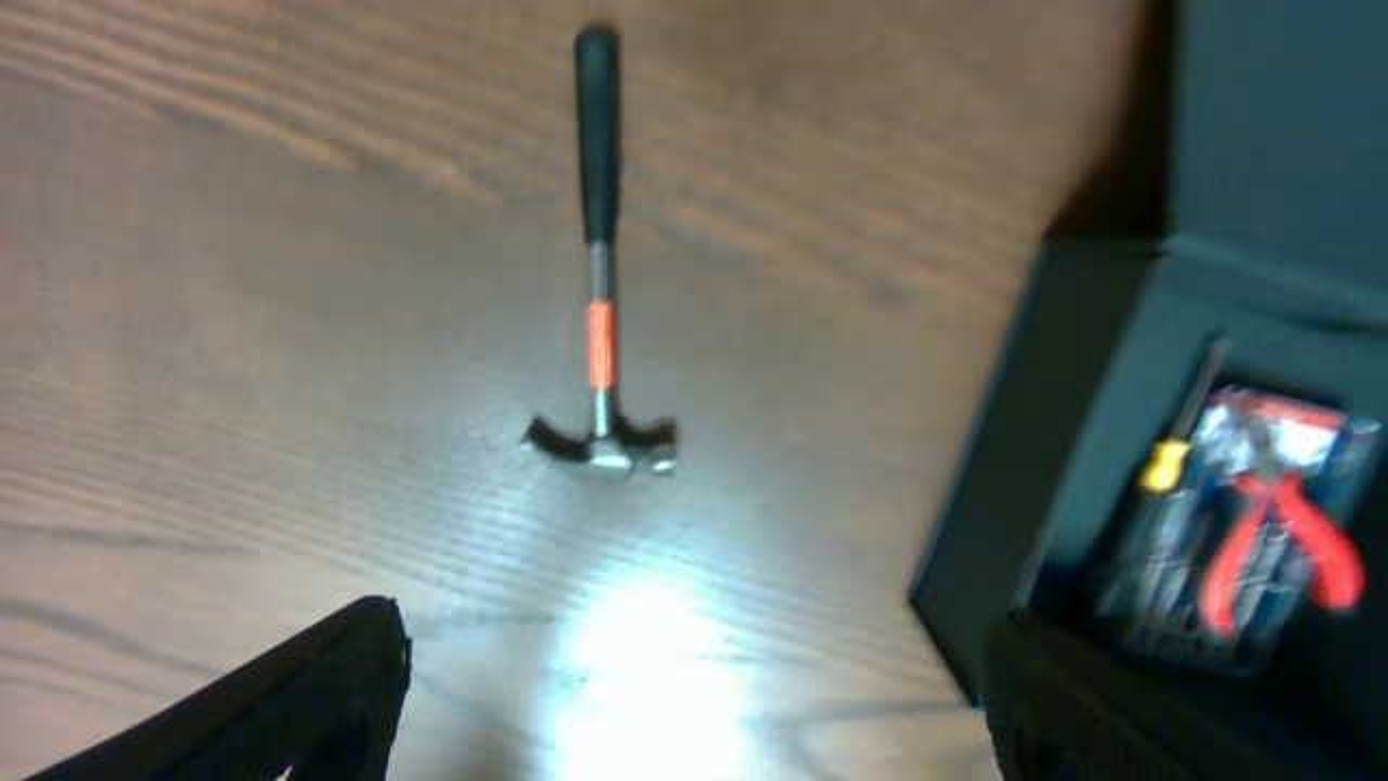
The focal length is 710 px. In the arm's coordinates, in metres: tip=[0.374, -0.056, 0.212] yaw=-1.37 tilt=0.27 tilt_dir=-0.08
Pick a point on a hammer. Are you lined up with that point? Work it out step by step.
Hammer: pixel (619, 447)
Going straight down, the gripper lands at: (659, 366)
Offset right in the image ≈ -0.019 m
Offset up in the image ≈ -0.036 m
Image right, in the arm's axes = (cos(yaw), sin(yaw)) = (cos(-1.37), sin(-1.37)) = (0.199, -0.980)
Image up, in the arm's axes = (-sin(yaw), cos(yaw)) = (0.980, 0.199)
Move = offset right × image right + offset up × image up = -0.019 × (0.199, -0.980) + (-0.036) × (0.980, 0.199) = (-0.039, 0.011) m
New position = tip + move = (0.374, -0.056) + (-0.039, 0.011) = (0.335, -0.045) m
Length of the move = √((-0.039)² + 0.011²) = 0.041 m
Lined up (within 0.02 m)? 0.041 ≥ 0.02, so no
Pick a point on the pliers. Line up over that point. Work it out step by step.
Pliers: pixel (1269, 484)
Going straight down, the gripper lands at: (659, 366)
Offset right in the image ≈ 0.273 m
Offset up in the image ≈ -0.048 m
Image right, in the arm's axes = (cos(yaw), sin(yaw)) = (cos(-1.37), sin(-1.37)) = (0.199, -0.980)
Image up, in the arm's axes = (-sin(yaw), cos(yaw)) = (0.980, 0.199)
Move = offset right × image right + offset up × image up = 0.273 × (0.199, -0.980) + (-0.048) × (0.980, 0.199) = (0.007, -0.277) m
New position = tip + move = (0.374, -0.056) + (0.007, -0.277) = (0.381, -0.333) m
Length of the move = √(0.007² + (-0.277)²) = 0.277 m
Lined up before moving (within 0.02 m)? 0.277 ≥ 0.02, so no
